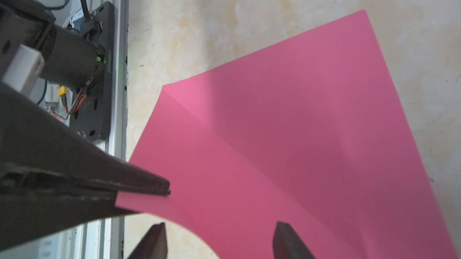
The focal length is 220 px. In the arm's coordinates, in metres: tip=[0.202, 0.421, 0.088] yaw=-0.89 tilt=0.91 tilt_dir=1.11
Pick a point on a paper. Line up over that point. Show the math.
Paper: pixel (277, 138)
Spot straight below the gripper: (271, 211)
Offset right in the picture ≈ 0.008 m
Offset up in the picture ≈ 0.048 m
Picture right, in the arm's axes = (cos(yaw), sin(yaw)) = (cos(-0.89), sin(-0.89)) = (0.629, -0.777)
Picture up, in the arm's axes = (-sin(yaw), cos(yaw)) = (0.777, 0.629)
Move = offset right * picture right + offset up * picture up = 0.008 * (0.629, -0.777) + 0.048 * (0.777, 0.629) = (0.042, 0.024) m
Goal = tip + move = (0.202, 0.421) + (0.042, 0.024) = (0.244, 0.445) m
Distance to move = sqrt(0.042^2 + 0.024^2) = 0.048 m
Already lined up (within 0.02 m)? 0.048 >= 0.02, so no
